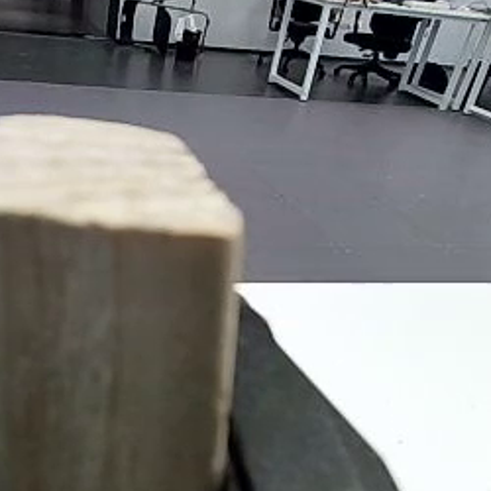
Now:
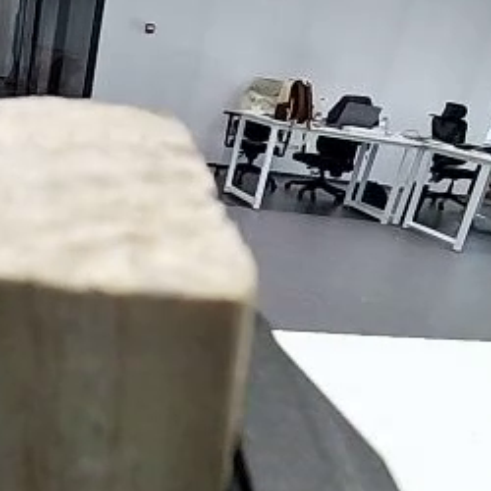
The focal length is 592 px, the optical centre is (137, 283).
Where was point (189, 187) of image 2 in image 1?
moved
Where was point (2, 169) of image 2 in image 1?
moved
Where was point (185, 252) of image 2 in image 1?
moved
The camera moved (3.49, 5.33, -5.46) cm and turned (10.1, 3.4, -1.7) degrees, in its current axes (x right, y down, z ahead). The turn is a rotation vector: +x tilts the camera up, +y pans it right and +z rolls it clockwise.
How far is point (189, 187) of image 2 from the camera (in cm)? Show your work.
Same point in image 1: it moved, so can't triangulate
Estimated depth ≈ 6.4 cm
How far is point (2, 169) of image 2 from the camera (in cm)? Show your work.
Same point in image 1: it moved, so can't triangulate
Estimated depth ≈ 6.2 cm
